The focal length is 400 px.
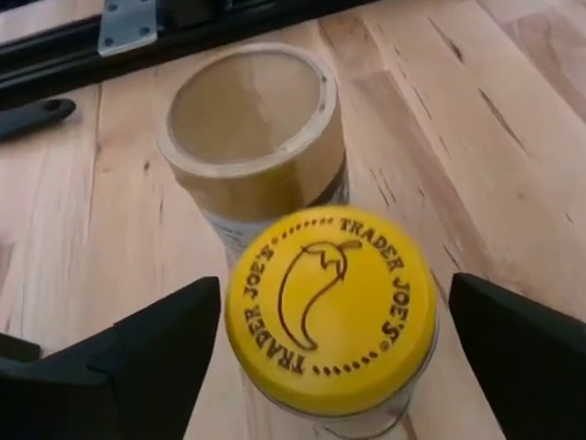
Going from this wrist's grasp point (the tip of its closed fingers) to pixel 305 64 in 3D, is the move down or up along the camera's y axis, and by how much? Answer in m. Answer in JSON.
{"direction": "up", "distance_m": 0.071}

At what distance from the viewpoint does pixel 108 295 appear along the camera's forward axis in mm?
232

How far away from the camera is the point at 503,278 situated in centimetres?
19.1

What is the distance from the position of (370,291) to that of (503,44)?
278 millimetres

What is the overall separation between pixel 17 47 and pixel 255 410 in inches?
15.46

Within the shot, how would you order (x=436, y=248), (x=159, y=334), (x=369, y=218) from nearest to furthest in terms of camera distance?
(x=159, y=334) → (x=369, y=218) → (x=436, y=248)

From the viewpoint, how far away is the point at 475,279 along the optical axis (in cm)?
9.6

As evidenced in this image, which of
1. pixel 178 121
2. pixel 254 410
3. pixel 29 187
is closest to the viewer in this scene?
pixel 178 121

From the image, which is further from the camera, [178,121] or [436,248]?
[436,248]

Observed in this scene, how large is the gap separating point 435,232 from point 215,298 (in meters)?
0.150

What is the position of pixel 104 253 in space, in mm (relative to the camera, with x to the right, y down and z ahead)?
(-118, 21, 249)

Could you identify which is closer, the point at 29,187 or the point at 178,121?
the point at 178,121

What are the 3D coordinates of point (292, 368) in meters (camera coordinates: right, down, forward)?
(0.000, 0.031, 0.081)

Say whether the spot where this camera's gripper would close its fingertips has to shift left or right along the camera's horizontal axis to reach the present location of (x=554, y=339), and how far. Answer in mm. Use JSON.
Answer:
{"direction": "right", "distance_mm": 31}

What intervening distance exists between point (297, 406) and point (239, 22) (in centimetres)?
32.5

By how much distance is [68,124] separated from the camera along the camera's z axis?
1.085 ft

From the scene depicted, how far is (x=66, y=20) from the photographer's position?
421mm

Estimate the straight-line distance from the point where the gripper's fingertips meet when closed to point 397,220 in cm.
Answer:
12.2

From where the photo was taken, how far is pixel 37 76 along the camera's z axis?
346 mm

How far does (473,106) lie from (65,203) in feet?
0.935

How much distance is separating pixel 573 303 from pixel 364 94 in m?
0.183

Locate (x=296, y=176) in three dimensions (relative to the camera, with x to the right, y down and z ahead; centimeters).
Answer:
(0.1, -1.2, 11.4)

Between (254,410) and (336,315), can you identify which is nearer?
(336,315)

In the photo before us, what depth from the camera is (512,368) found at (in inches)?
3.05

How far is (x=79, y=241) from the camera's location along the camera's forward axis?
258 millimetres

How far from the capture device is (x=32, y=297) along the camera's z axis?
0.241 meters

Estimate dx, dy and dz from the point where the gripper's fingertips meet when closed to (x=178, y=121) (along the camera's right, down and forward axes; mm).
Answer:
(-50, -52, 19)
